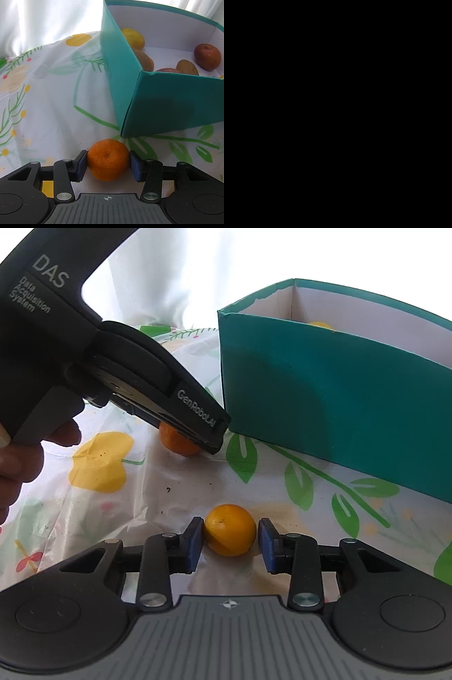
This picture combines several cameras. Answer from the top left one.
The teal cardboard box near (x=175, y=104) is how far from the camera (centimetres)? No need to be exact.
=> 13 cm
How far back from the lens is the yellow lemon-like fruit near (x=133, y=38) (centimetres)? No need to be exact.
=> 23 cm
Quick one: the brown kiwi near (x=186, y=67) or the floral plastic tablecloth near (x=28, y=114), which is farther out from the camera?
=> the brown kiwi
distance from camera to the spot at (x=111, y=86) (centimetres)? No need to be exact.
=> 20 cm
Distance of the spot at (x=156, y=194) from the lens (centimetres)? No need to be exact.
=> 6 cm
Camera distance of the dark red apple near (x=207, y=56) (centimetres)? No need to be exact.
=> 25 cm
